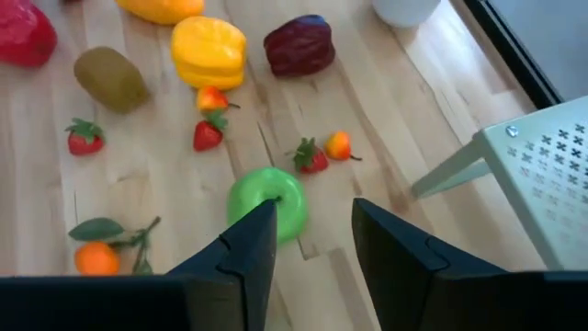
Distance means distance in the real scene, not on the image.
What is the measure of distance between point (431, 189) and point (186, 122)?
283 millimetres

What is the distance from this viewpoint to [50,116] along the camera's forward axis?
342 millimetres

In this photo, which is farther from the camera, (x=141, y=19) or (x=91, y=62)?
(x=141, y=19)

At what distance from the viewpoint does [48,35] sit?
0.34 metres

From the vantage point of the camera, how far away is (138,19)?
1.307 ft

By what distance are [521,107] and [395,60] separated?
17.7cm

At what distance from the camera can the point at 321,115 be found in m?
0.37

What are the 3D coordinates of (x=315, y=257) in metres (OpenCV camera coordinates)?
(0.024, 0.097, 0.310)

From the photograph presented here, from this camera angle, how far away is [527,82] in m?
0.40

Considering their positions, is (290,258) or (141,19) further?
(141,19)

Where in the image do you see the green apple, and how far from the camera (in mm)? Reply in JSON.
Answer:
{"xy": [288, 215], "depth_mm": 258}

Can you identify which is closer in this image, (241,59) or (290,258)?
(290,258)

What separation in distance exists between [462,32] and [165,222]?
471mm

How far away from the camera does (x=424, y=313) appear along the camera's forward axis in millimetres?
60

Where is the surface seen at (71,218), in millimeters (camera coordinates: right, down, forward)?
(-228, 56, 305)

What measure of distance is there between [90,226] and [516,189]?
1.177 feet

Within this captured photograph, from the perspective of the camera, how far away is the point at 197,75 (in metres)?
0.33

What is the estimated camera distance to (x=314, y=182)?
1.107ft
